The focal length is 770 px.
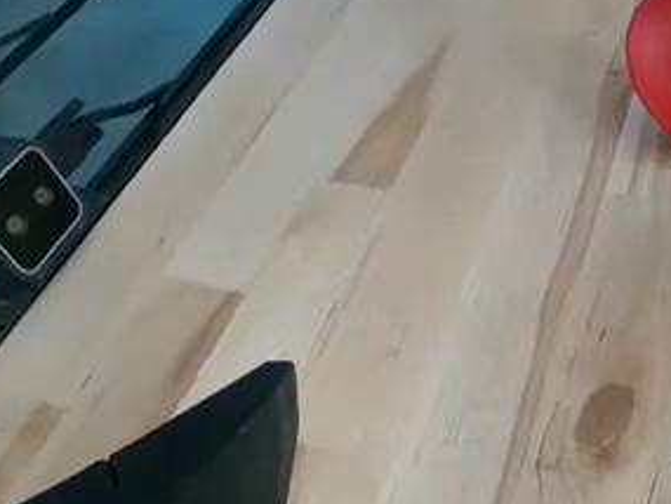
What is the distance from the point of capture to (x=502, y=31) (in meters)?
0.42

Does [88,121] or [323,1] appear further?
[323,1]

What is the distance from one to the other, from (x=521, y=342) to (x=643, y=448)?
0.06 metres

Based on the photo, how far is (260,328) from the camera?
32.0 cm

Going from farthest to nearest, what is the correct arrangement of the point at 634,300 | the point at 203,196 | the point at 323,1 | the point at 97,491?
1. the point at 323,1
2. the point at 203,196
3. the point at 634,300
4. the point at 97,491

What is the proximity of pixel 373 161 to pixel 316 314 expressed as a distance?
0.09m

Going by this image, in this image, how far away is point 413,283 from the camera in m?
0.32

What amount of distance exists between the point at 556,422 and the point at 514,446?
0.02 metres

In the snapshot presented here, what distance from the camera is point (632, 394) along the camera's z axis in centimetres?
26.0

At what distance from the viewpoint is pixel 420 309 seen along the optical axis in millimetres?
307

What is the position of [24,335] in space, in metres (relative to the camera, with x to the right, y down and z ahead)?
(-0.132, 0.036, 0.348)

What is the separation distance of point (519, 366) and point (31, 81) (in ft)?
6.89

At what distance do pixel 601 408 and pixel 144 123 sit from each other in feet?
0.93

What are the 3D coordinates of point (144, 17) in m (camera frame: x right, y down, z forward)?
(-0.522, -0.655, 2.228)

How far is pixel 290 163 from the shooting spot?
1.257 ft

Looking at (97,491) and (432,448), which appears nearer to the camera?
(97,491)

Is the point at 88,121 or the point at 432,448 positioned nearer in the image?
the point at 432,448

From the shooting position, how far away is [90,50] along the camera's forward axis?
2.18m

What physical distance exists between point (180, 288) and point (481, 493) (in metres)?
0.16

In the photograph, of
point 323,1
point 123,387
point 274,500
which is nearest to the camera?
point 274,500

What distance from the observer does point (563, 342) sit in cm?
28.1

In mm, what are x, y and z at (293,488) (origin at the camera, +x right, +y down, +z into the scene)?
(-14, 83, 271)

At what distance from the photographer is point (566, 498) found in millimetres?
243
